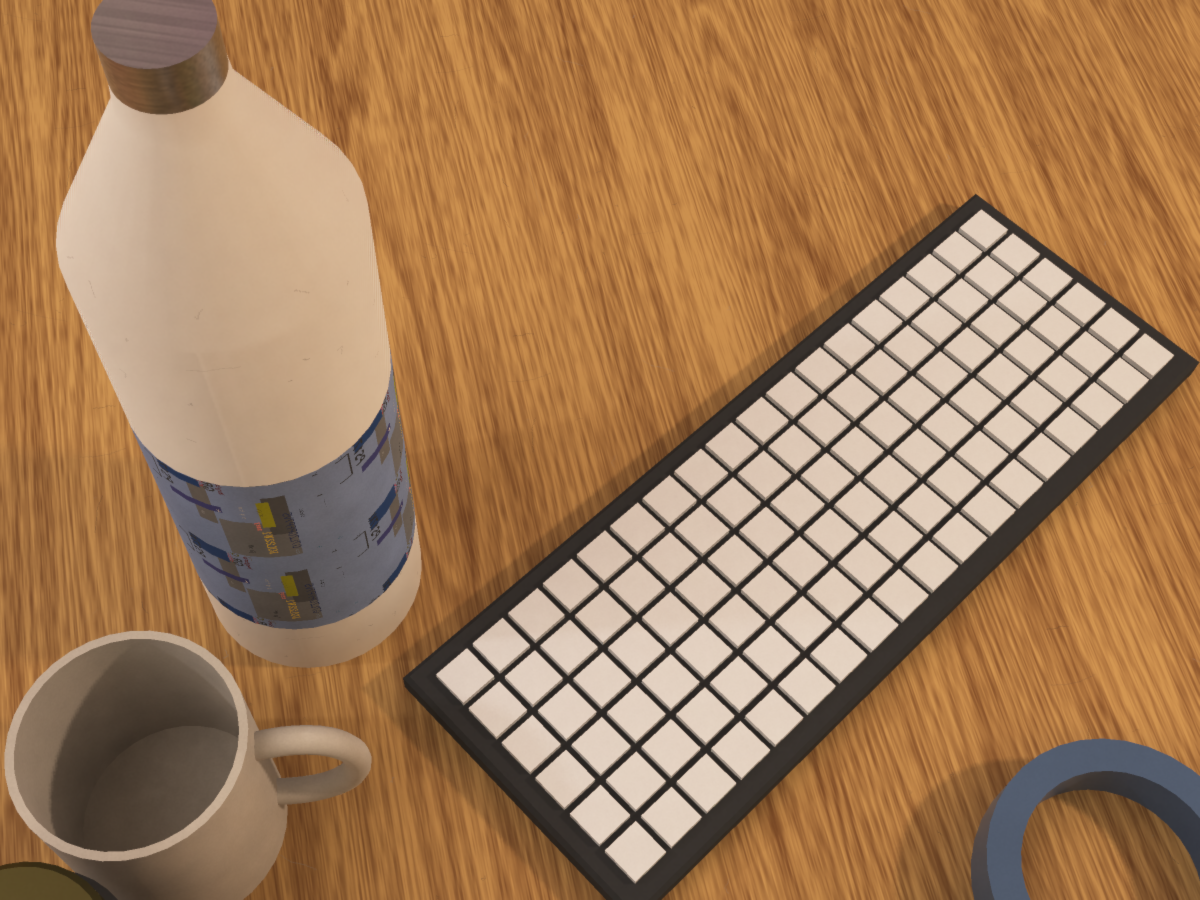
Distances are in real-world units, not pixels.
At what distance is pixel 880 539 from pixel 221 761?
27.9 cm

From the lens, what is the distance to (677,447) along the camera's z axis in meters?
0.663

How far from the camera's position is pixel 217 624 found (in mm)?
630

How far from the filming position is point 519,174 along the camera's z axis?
2.460 ft

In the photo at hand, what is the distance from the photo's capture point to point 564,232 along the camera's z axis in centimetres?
73.4

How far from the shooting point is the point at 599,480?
0.669 m

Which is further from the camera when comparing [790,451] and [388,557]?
[790,451]

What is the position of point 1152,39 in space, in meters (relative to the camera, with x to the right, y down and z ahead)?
(0.289, -0.215, 0.809)

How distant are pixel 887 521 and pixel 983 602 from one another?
53 millimetres

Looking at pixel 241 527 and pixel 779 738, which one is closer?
pixel 241 527

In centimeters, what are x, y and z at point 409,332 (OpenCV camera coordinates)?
(-8.7, -5.3, 70.3)

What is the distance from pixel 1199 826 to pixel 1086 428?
0.576 feet

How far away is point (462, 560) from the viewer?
64.8 cm

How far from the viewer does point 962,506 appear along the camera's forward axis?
653 millimetres

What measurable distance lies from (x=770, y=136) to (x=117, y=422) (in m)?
0.341

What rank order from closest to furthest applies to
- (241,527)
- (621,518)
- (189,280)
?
(189,280), (241,527), (621,518)

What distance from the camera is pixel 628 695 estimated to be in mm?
603
